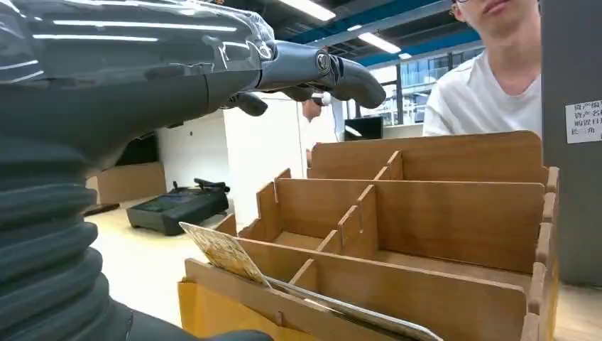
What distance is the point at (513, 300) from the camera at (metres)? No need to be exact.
0.11

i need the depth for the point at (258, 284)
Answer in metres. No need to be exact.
0.16

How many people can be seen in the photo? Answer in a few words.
One person.

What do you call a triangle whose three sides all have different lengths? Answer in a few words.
A scalene triangle.

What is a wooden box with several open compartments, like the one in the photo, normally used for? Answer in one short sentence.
It is used for sorting and storing items separately.

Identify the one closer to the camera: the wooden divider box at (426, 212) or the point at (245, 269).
point at (245, 269)

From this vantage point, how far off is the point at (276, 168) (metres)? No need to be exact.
0.67

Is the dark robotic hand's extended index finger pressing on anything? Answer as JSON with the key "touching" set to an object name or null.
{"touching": null}

